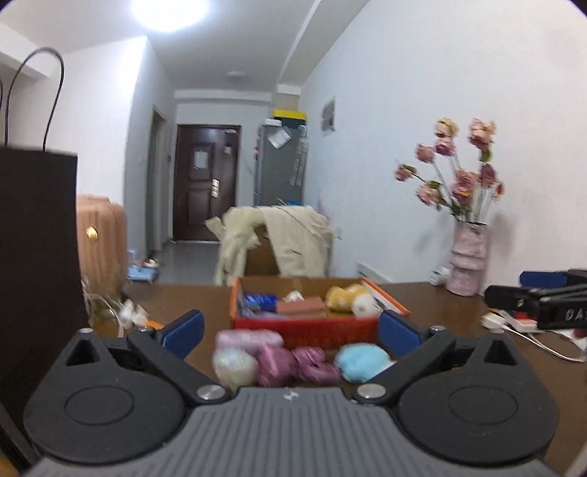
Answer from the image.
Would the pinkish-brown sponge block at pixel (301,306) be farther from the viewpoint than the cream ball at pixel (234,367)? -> yes
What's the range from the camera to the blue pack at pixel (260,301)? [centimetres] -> 61 centimetres
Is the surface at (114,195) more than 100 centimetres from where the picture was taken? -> yes
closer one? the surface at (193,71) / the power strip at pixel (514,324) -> the power strip at pixel (514,324)
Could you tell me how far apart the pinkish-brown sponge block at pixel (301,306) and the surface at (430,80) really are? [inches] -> 45 inches
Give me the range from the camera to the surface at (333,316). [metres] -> 0.61 metres
